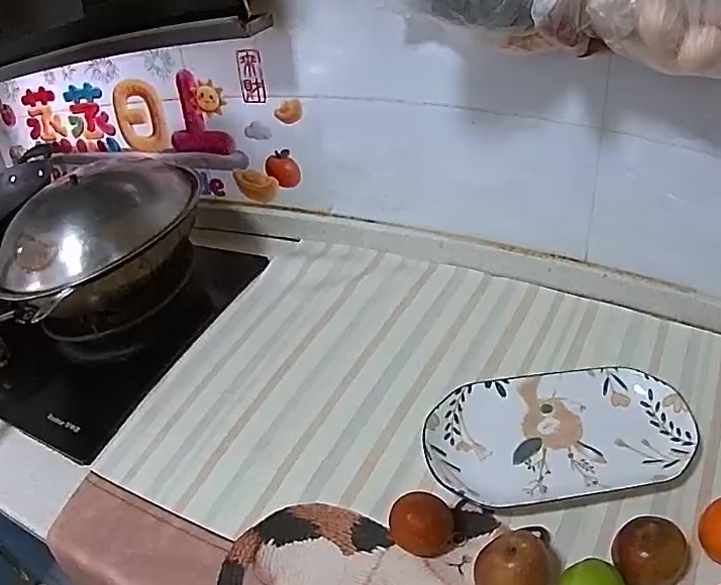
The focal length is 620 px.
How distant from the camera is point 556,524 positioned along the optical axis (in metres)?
0.51

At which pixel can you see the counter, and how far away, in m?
[387,325], 0.768 m

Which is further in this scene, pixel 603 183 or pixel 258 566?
pixel 603 183

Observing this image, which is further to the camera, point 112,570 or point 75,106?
point 75,106

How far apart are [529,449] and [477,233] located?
1.083 ft

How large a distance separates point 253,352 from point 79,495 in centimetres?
27.3

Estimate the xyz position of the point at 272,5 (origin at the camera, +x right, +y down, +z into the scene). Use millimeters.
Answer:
(-129, -377, 746)

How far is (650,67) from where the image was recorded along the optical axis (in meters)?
0.52

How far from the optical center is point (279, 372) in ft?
2.38

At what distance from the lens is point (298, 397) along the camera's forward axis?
689mm

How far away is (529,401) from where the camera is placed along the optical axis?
0.62 metres

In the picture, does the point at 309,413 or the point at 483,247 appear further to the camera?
the point at 483,247

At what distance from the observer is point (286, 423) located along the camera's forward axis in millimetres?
661

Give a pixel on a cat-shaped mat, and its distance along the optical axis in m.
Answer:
(336, 562), 0.516 m

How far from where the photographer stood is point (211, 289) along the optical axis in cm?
88.4

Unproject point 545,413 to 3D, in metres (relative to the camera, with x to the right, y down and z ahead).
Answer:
(0.190, 0.122, 0.609)

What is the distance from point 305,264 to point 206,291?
0.15 m

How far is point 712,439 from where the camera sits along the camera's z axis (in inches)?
21.97

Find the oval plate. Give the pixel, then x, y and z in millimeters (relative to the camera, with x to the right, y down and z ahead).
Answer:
[560, 438], at (199, 143, 582)

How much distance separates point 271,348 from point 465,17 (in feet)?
1.45
